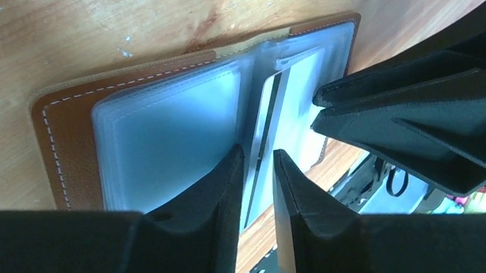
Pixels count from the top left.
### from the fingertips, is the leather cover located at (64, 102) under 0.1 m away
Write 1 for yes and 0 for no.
1

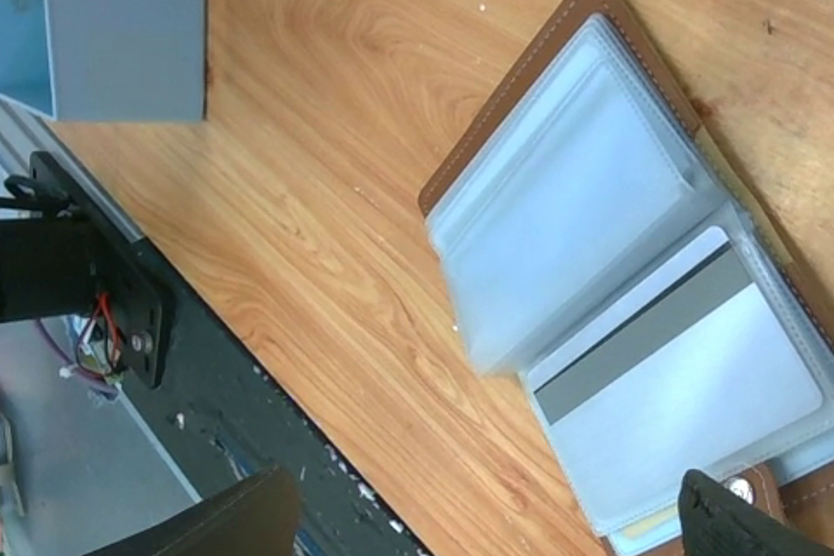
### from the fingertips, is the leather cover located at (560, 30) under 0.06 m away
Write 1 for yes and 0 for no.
0

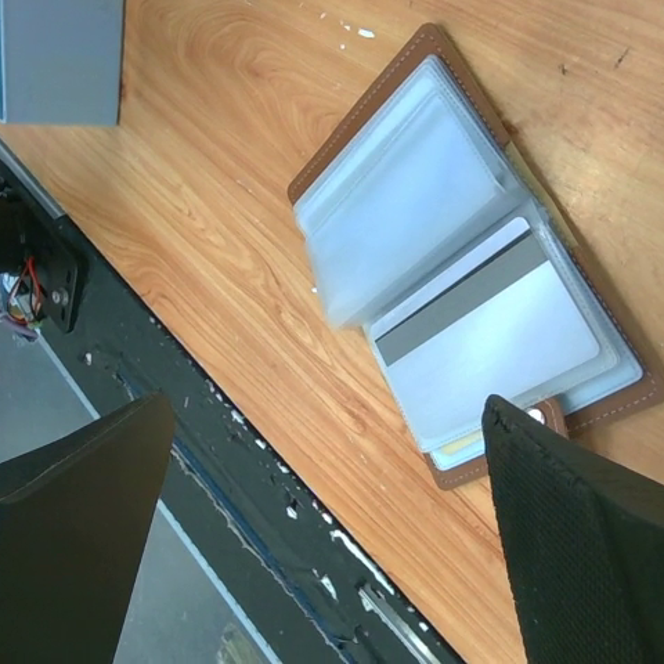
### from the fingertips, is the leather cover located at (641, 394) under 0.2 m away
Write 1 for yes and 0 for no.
1

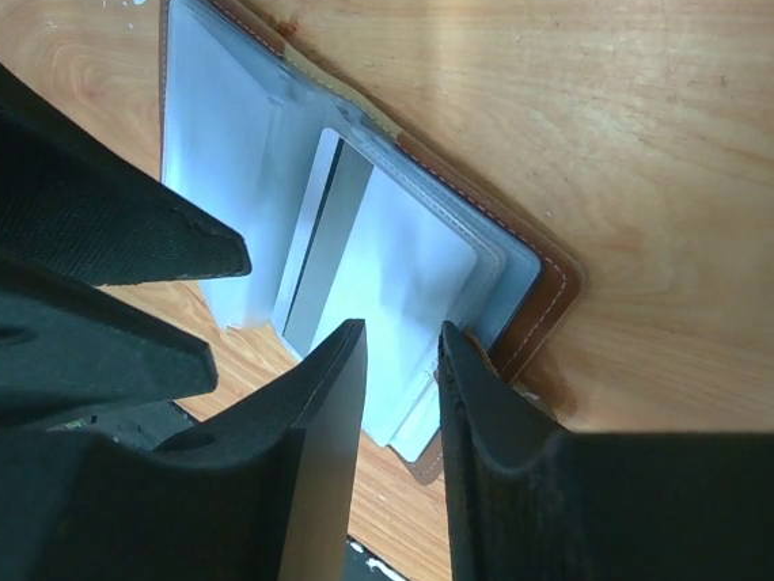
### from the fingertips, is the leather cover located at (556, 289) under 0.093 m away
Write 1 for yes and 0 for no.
1

